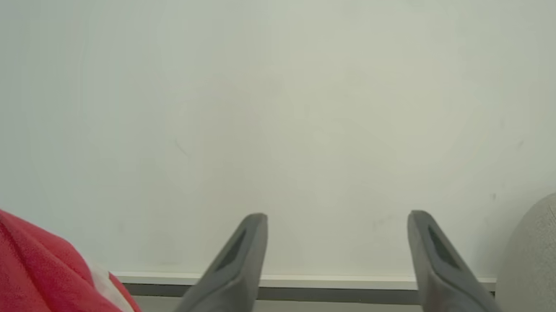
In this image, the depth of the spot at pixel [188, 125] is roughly 663 mm.
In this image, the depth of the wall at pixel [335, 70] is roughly 551 mm.
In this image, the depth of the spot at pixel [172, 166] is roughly 704 mm.
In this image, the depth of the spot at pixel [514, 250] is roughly 414 mm.
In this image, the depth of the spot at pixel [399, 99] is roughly 533 mm.
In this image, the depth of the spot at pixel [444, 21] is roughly 480 mm.
